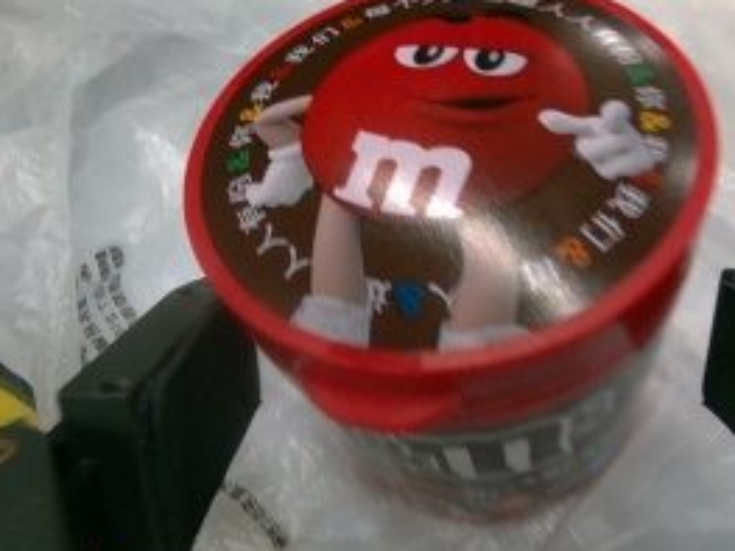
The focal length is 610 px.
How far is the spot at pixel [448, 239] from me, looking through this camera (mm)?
61 mm
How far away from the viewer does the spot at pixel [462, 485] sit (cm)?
8.9 cm
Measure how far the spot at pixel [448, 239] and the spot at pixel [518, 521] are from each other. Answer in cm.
7.4 cm
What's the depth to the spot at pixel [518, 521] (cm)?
11.1 cm
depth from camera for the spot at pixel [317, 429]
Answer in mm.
133 mm
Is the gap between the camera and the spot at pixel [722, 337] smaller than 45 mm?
No
